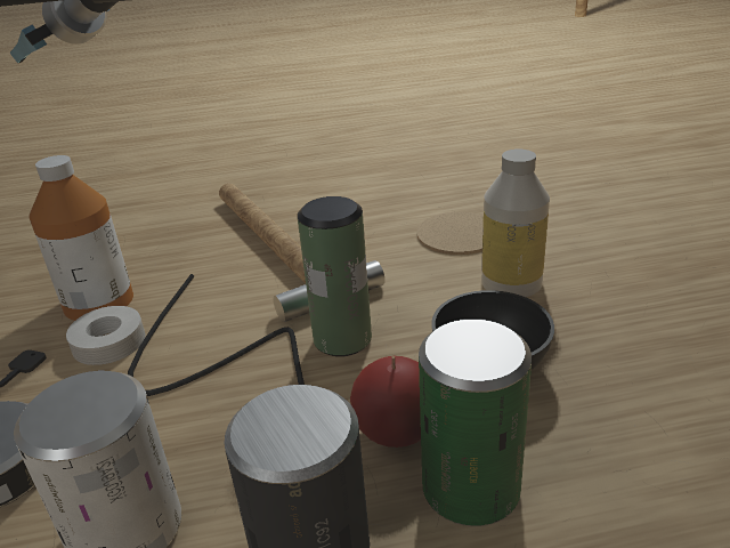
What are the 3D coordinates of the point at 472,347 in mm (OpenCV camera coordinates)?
(64, 43, 397)

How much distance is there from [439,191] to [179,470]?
509 millimetres

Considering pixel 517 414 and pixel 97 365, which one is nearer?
pixel 517 414

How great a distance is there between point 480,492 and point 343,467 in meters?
0.107

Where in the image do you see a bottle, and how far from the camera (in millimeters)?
(78, 241), 622 millimeters

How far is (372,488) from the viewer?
1.532ft

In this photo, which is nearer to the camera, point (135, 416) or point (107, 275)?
point (135, 416)

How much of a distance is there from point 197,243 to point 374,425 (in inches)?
15.96

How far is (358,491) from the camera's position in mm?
378

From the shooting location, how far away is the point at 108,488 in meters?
0.382

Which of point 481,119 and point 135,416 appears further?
point 481,119

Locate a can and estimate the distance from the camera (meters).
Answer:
(335, 274), 0.543 meters

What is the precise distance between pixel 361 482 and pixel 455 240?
1.353 feet

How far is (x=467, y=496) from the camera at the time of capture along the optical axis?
41.6 cm

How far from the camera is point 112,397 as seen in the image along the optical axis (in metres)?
0.398

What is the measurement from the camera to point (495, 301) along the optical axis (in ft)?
1.942

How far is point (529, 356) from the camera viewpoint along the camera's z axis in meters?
0.391

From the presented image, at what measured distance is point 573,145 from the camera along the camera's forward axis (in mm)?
972

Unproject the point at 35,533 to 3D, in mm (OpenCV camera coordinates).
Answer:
(-221, 174, 453)
